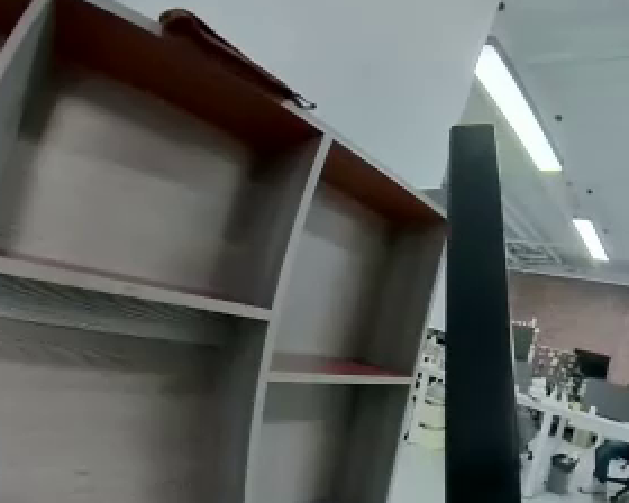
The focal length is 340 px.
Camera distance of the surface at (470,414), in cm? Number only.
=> 6.5
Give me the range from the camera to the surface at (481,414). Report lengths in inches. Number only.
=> 2.5
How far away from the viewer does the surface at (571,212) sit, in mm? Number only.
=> 3010
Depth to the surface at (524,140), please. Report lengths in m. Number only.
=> 2.013
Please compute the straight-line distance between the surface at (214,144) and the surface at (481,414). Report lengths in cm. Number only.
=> 48.9
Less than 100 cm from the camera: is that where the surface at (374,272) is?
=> Yep
